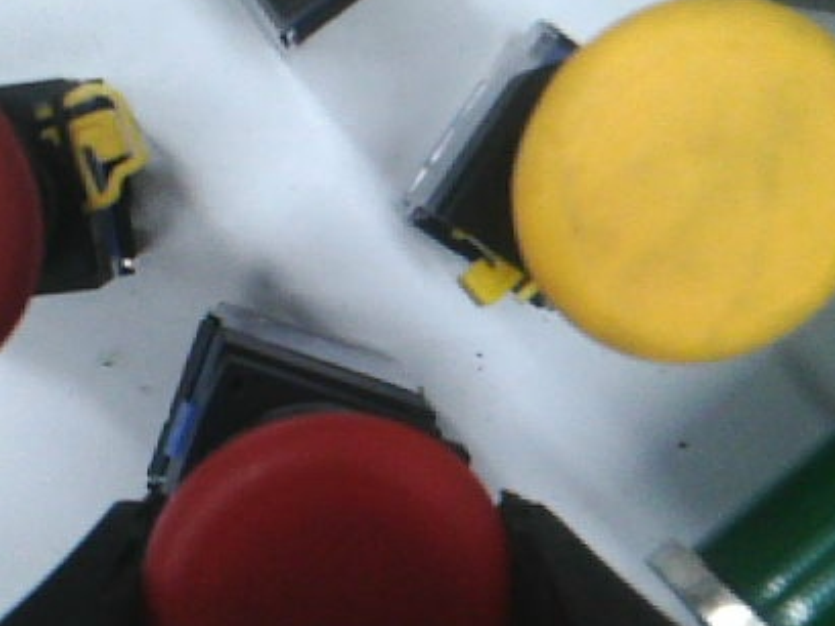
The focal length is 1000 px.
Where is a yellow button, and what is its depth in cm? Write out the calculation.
Position in the image: (700, 172)
Endpoints: (603, 36), (795, 324)
Span in the image = sqrt((795 - 603)^2 + (324 - 36)^2) = 346 px
Physical span ≈ 3.7 cm
Distance = focal length * physical span / span in the image = 1000 * 3.7 / 346 = 10.7 cm
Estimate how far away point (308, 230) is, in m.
0.175
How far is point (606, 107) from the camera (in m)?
0.100
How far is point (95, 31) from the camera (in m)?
0.167
